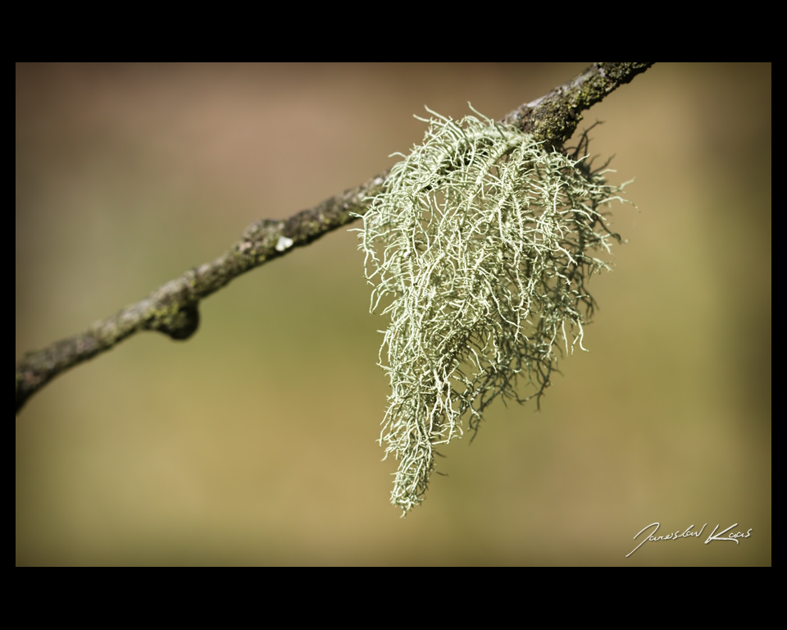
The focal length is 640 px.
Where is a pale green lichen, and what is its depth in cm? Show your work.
Pixel: (478, 277)
Edge pixels: (406, 510), (520, 133)
Size in the image = sqrt((520 - 406)^2 + (510 - 133)^2) = 394 px
True size ≈ 6.0 cm
Depth = focal length * true size / size in the image = 640 * 6.0 / 394 = 9.7 cm
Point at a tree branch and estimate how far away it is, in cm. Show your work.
Pixel: (292, 235)
Edge pixels: (16, 378), (646, 63)
Size in the image = sqrt((646 - 16)^2 + (378 - 63)^2) = 704 px
True size ≈ 12.7 cm
Depth = focal length * true size / size in the image = 640 * 12.7 / 704 = 11.5 cm
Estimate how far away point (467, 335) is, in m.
0.10
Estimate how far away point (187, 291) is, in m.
0.12
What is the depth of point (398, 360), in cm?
10.0
